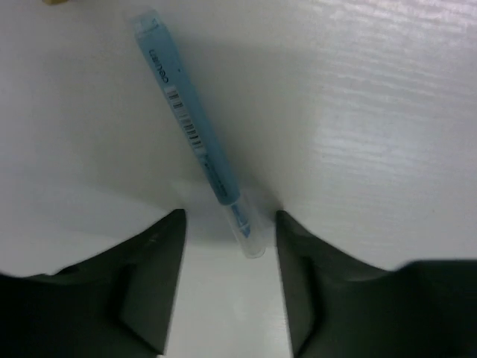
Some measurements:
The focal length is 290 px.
> How wide should I open the fingers to get around the blue marker seen at (153, 36)? [m]
0.011m.
> I'd like the real length of the blue marker seen at (153, 36), please. [m]
0.127m.
> What's the depth of the blue marker seen at (153, 36) in this frame? [m]
0.098m.
